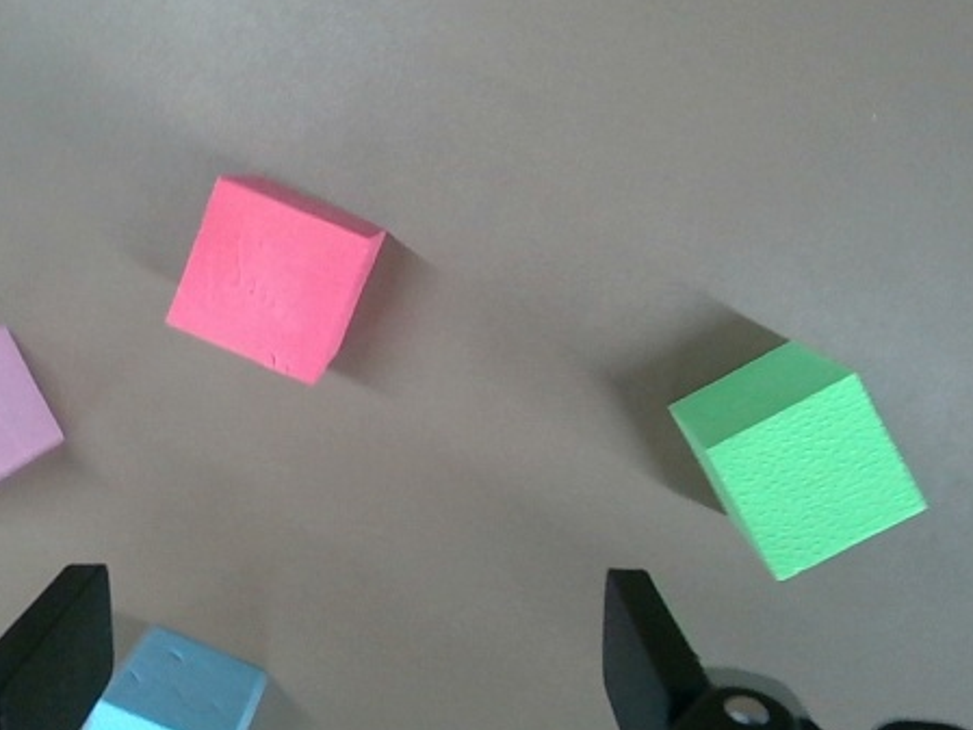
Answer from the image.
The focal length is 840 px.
the pink block located at (280, 263) left-right relation to gripper: Left
sideways offset of the blue block located at (174, 713) from fingertips: Left: 9.0 cm
sideways alignment to the green block located at (796, 451): Right: 15.2 cm
